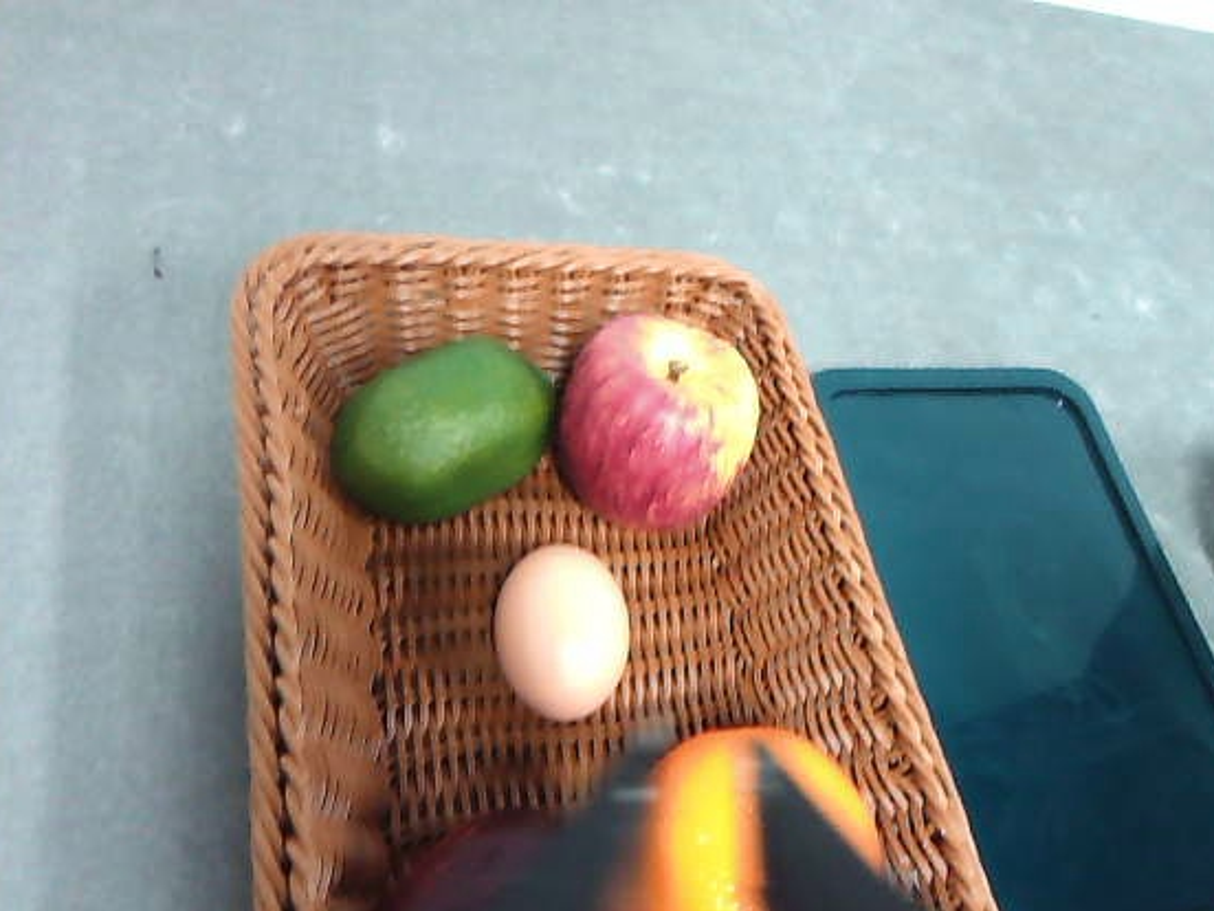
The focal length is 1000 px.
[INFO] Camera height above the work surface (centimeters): 33.7
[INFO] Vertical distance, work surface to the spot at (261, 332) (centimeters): 6.7
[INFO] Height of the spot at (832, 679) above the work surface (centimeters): 4.4
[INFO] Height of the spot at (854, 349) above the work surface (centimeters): 0.0
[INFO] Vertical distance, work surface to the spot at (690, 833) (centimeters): 6.6
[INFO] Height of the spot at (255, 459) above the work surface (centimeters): 6.4
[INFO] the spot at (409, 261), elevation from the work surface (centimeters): 6.4
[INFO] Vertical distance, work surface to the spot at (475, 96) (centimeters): 0.0
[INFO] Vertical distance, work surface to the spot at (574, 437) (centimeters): 5.4
